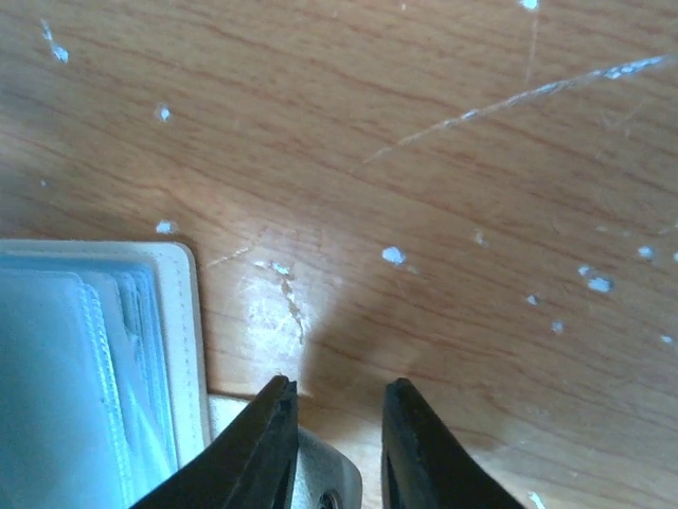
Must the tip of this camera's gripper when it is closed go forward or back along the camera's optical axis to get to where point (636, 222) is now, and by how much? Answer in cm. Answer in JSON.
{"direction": "back", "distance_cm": 1.7}

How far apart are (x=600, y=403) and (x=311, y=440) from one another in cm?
6.6

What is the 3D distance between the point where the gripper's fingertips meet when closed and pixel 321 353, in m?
0.011

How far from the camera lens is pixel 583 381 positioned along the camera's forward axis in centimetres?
8.8

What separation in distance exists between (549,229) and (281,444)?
2.66 inches

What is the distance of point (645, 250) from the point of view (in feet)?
0.261

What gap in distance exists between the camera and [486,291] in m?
0.088

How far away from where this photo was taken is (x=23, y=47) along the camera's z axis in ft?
0.336

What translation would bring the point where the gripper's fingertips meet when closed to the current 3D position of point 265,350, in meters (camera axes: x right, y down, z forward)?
(-0.020, -0.008, 0.009)

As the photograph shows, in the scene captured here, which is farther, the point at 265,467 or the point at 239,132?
the point at 239,132

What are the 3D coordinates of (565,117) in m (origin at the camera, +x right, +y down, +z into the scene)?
(0.043, -0.026, 0.078)

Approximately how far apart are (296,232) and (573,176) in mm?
59

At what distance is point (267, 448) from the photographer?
0.220ft

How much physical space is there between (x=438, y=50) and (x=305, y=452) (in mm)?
96

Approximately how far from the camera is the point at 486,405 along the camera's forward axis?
9.4cm

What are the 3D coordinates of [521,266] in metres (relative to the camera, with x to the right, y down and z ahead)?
(0.038, 0.003, 0.086)

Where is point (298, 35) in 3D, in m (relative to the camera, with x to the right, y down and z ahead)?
(-0.008, -0.045, 0.086)

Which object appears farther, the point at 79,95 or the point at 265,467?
the point at 79,95

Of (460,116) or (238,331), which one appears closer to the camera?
(460,116)

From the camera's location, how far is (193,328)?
105 millimetres

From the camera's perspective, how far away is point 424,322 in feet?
0.306

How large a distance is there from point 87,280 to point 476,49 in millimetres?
96

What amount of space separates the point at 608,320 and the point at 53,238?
5.44 inches

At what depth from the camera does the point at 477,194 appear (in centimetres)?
8.5

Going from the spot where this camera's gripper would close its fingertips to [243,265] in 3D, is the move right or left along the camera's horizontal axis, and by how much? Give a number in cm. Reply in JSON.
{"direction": "left", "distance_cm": 2.5}
